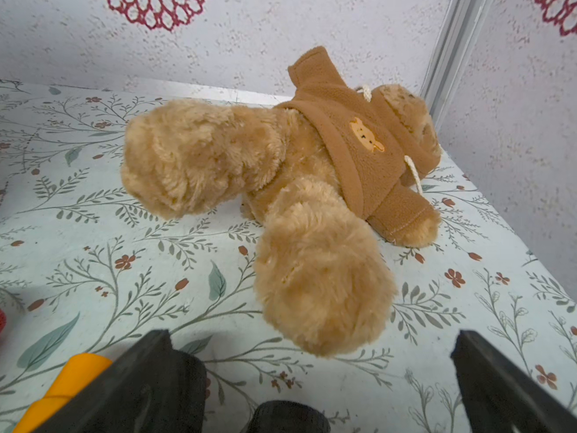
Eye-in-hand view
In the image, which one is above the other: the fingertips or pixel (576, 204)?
pixel (576, 204)
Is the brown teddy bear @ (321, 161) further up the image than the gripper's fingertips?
yes
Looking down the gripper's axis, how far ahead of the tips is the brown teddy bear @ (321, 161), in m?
0.149 m
